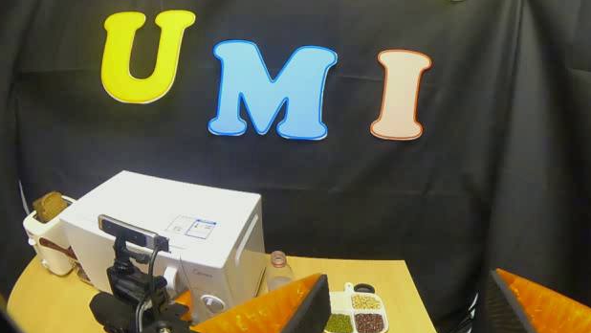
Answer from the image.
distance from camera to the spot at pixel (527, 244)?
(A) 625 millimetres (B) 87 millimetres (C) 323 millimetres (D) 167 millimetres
(A) 625 millimetres
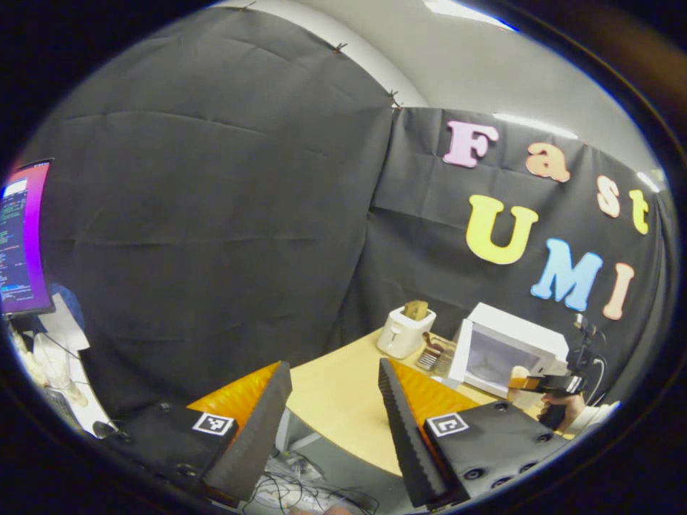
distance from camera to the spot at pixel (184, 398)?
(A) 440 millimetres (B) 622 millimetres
(B) 622 millimetres
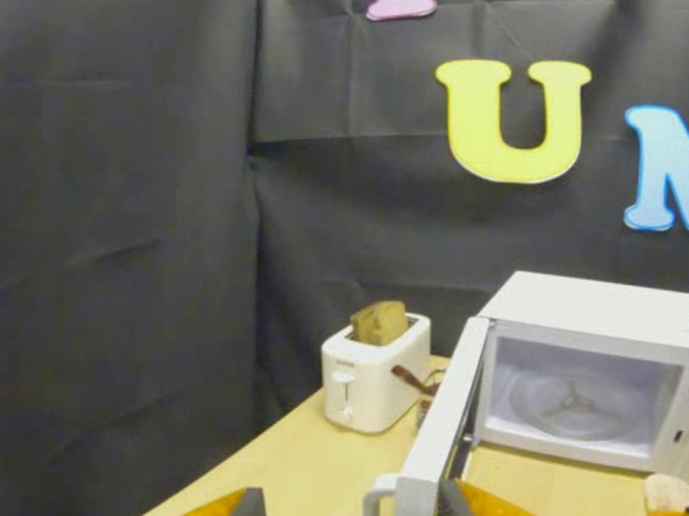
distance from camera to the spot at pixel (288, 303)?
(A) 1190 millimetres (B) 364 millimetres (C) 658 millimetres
(A) 1190 millimetres
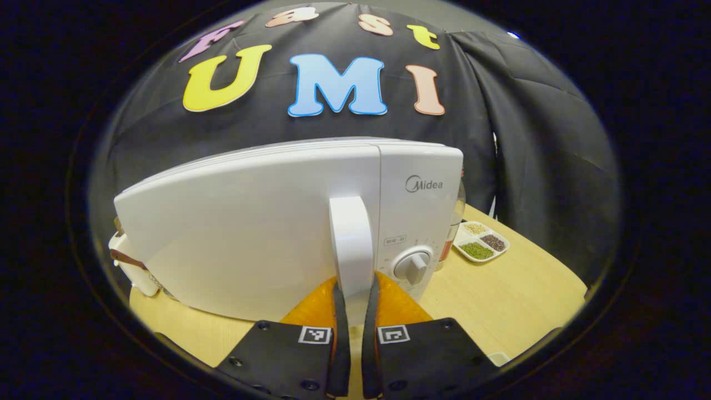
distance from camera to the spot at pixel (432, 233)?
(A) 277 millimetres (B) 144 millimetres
(B) 144 millimetres
